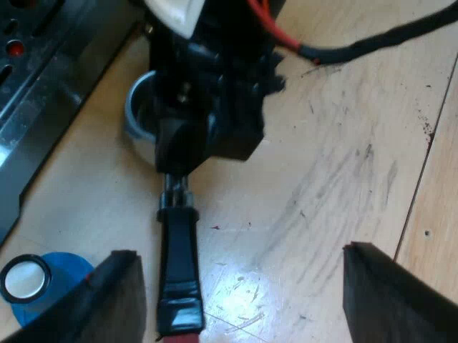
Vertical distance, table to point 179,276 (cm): 4.6
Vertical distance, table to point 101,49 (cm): 3.8
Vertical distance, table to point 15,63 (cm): 5.6
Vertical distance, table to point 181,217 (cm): 4.6
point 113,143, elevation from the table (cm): 0.0
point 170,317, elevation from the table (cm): 4.7
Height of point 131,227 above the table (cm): 0.0
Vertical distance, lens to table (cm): 29.3
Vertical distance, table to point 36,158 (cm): 2.8
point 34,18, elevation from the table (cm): 5.6
